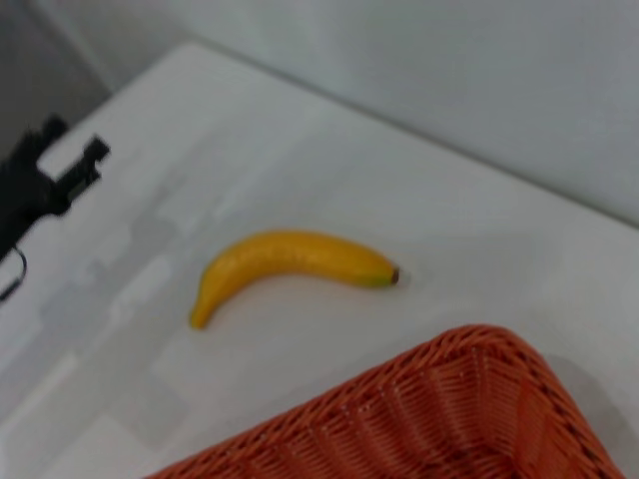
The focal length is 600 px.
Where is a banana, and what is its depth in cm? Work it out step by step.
Location: (291, 263)
Endpoints: (199, 287), (373, 249)
Apparent size = sqrt((373 - 199)**2 + (287 - 249)**2) = 178 px
Physical size ~ 15.4 cm
Distance = focal length * physical size / apparent size = 600 * 15.4 / 178 = 51.9 cm
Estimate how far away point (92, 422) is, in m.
0.502
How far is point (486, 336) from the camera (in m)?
0.339
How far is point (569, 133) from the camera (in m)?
0.442
